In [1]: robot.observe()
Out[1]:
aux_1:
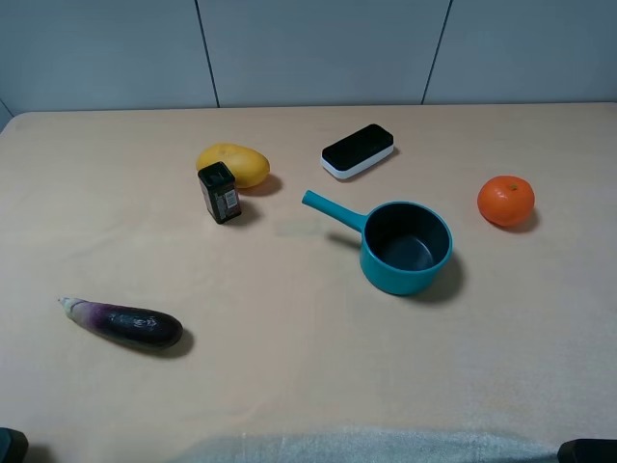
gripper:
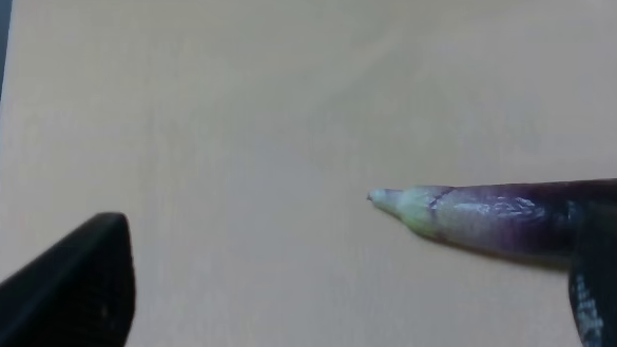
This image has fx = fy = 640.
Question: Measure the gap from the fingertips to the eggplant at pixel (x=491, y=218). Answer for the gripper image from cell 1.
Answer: 7.4 inches

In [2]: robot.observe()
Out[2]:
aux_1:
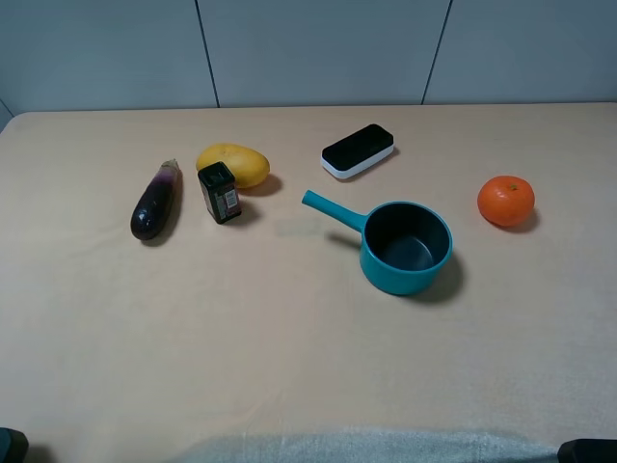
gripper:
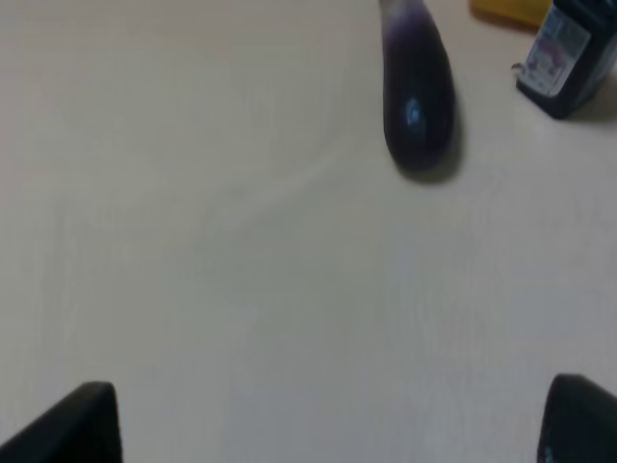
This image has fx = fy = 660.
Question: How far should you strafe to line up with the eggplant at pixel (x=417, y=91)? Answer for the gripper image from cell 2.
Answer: Right 2.2 inches

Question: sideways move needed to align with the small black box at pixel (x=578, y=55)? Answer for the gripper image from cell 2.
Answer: Right 5.5 inches

